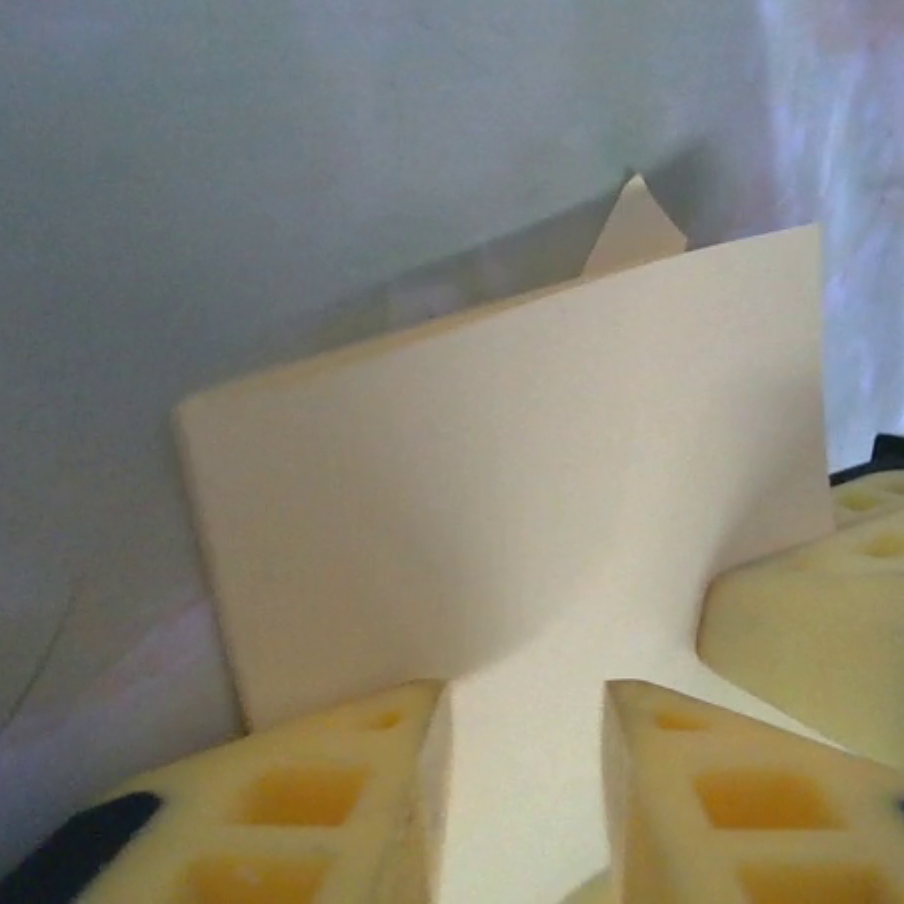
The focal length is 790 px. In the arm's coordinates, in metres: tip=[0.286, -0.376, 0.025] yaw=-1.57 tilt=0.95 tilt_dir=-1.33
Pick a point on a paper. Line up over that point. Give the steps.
Paper: at (497, 499)
Going straight down, the gripper lands at: (498, 656)
Gap right in the image ≈ 0.001 m
Gap up in the image ≈ 0.021 m
Image right, in the arm's axes = (cos(yaw), sin(yaw)) = (cos(-1.57), sin(-1.57)) = (0.001, -1.000)
Image up, in the arm's axes = (-sin(yaw), cos(yaw)) = (1.000, 0.001)
Move = gap right × image right + gap up × image up = 0.001 × (0.001, -1.000) + 0.021 × (1.000, 0.001) = (0.021, -0.001) m
Goal = tip + move = (0.286, -0.376) + (0.021, -0.001) = (0.307, -0.377) m
Distance to move = √(0.021² + (-0.001)²) = 0.021 m
Already lined up (within 0.02 m)? 0.021 ≥ 0.02, so no
